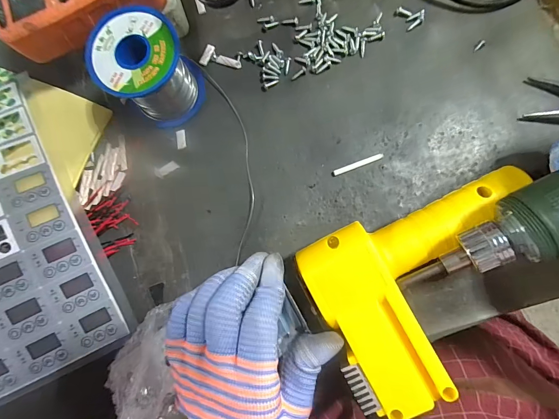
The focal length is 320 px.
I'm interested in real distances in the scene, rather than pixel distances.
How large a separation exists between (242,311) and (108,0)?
242mm

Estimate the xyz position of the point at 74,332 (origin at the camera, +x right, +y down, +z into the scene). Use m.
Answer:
(-0.168, 0.100, 0.255)

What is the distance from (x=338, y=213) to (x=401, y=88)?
0.377ft

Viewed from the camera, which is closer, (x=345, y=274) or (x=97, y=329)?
(x=345, y=274)

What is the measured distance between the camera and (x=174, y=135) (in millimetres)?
273

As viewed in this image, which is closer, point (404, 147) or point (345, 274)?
point (345, 274)

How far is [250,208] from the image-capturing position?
0.258 meters

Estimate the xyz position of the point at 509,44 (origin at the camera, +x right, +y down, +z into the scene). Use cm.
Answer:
(18.3, -13.2, 25.6)

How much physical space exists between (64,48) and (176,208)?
0.152 meters

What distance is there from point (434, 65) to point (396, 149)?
78 millimetres

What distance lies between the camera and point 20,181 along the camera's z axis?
0.862ft

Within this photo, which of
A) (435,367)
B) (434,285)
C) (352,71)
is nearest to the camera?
(435,367)

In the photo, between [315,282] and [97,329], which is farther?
[97,329]

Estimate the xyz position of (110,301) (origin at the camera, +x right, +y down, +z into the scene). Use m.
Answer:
(-0.141, 0.077, 0.261)

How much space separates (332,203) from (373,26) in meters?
0.154

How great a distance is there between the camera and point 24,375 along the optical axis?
25.1 centimetres

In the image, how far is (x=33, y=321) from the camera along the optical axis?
0.817 ft

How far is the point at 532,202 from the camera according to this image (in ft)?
0.535

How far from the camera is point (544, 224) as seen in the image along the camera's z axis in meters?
0.158

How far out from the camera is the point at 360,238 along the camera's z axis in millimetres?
201

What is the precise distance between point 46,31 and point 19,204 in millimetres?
137

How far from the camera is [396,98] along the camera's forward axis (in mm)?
259

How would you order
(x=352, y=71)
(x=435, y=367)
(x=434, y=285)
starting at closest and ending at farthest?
(x=435, y=367) → (x=434, y=285) → (x=352, y=71)
